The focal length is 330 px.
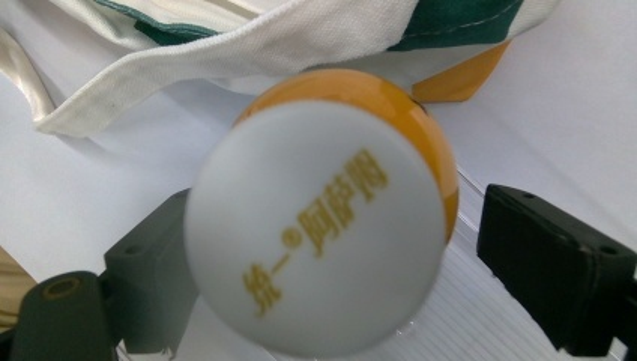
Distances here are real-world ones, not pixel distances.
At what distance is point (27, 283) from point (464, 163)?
0.41m

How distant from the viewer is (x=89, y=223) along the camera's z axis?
225 millimetres

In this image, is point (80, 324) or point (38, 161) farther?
point (38, 161)

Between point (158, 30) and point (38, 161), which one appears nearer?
point (158, 30)

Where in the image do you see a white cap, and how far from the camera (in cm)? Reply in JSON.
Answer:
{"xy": [323, 226], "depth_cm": 5.8}

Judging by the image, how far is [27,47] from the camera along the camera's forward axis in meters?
0.22

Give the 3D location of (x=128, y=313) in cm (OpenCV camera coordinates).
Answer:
(-3.8, 2.7, 6.6)

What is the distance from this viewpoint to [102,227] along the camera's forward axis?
0.22m

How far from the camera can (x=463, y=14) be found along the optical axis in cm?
9.8

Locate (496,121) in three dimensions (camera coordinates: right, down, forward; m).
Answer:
(0.109, -0.037, 0.198)

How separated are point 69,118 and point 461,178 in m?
0.22

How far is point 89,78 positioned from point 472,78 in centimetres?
24.5

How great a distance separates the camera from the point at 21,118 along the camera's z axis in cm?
22.5

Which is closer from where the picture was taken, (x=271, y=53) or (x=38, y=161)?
(x=271, y=53)

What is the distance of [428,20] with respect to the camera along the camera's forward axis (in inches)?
3.92

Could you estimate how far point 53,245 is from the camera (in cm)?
22.9

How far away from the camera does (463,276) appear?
202 mm

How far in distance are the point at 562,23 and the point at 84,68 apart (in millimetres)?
304
